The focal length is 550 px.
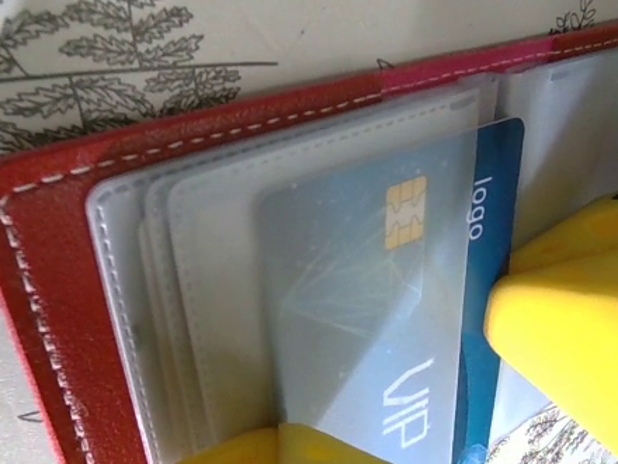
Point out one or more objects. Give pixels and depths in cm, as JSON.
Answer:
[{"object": "blue card", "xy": [496, 239], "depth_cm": 10.8}, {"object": "grey card", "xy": [377, 324], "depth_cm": 9.6}]

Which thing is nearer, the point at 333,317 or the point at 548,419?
the point at 333,317

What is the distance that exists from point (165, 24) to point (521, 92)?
6.6cm

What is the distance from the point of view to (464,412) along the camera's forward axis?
125 mm

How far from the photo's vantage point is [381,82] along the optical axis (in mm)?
84

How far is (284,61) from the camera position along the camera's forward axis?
0.077m

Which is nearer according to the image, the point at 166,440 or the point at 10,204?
the point at 10,204

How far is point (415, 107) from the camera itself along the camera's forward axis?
0.085m

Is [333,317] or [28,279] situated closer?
[28,279]

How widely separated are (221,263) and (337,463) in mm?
32

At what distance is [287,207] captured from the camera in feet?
0.252

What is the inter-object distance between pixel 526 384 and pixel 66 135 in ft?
0.425

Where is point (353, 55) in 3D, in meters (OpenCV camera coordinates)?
(0.006, -0.026, 0.083)

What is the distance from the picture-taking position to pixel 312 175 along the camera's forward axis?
0.254 ft

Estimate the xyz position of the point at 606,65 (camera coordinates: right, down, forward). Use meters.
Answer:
(0.059, -0.033, 0.115)

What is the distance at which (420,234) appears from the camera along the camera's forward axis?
95mm

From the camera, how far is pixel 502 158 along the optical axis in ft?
0.331

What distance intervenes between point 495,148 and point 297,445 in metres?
0.061
